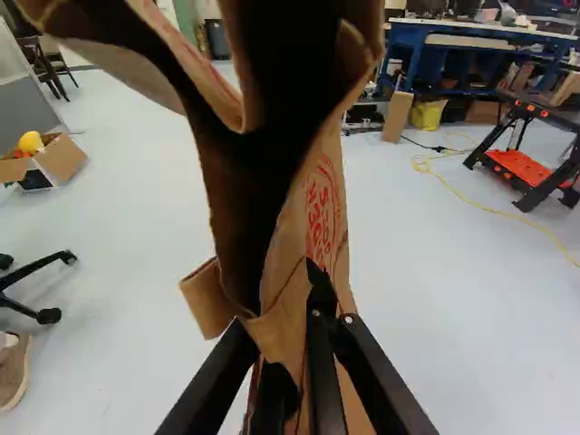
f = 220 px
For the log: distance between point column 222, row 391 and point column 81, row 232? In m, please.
1.822 m

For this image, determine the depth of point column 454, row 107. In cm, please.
258.4 cm

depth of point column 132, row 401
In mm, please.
757 mm

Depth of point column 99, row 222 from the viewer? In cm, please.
141.3 cm

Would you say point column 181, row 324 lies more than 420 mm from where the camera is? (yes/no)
yes

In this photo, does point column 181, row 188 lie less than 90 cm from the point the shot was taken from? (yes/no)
no

